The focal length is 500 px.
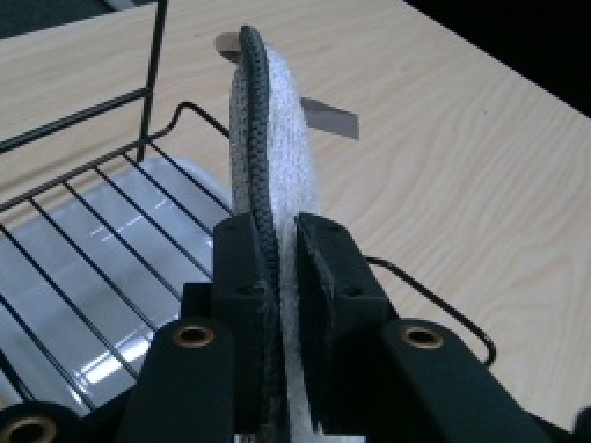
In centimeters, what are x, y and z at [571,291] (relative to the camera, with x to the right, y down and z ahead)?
(17.5, 4.5, 34.6)

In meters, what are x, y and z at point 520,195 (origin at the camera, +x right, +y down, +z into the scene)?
(0.166, -0.019, 0.398)

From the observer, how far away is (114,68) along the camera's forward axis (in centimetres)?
33.8

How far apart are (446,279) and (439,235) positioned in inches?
1.42

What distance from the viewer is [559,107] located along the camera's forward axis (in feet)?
1.698

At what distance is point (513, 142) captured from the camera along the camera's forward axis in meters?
0.446

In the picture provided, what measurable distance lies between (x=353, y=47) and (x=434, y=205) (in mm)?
187

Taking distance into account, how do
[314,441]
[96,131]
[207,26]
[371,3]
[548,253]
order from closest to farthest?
[314,441]
[96,131]
[548,253]
[207,26]
[371,3]

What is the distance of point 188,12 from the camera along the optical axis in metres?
0.417

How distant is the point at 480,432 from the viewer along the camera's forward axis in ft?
0.181

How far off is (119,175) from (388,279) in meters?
0.162

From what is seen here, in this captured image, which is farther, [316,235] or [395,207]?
[395,207]

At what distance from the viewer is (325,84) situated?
411mm

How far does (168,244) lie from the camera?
0.822 ft

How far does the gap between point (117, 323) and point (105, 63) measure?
0.675ft

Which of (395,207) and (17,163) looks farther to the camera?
(395,207)

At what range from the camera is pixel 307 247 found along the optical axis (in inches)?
3.73

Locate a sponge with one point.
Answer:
(274,140)
